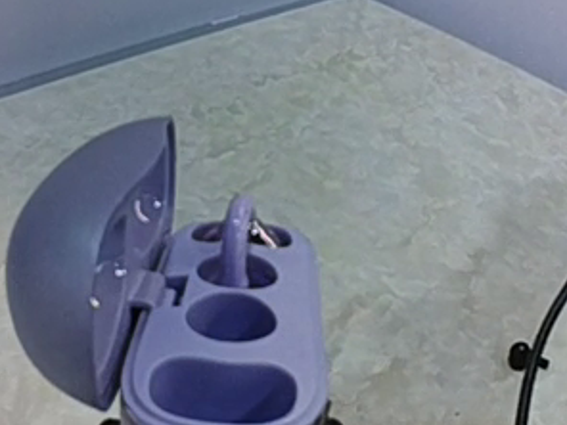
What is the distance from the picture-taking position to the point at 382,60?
2.464ft

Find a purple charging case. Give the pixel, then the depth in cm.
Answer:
(223,381), 8.5 cm

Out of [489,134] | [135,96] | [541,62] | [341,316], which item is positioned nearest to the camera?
[341,316]

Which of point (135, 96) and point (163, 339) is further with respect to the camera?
point (135, 96)

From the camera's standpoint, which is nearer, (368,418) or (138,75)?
(368,418)

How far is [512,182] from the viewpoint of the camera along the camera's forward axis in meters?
0.592

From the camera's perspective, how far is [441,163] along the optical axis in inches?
23.60

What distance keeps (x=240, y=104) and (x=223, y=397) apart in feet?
1.835

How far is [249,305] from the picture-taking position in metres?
0.098

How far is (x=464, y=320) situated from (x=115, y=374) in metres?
0.400

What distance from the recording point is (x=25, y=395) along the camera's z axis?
348mm

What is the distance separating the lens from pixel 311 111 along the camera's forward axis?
2.085 ft

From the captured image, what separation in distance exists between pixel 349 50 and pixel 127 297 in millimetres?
712

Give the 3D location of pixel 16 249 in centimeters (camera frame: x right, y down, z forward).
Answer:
(-3.3, 0.5, 7.6)

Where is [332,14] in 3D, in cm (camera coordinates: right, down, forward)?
(6.8, -26.3, 84.2)

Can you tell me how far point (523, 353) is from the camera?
0.423m

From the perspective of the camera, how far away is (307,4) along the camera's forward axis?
33.64 inches
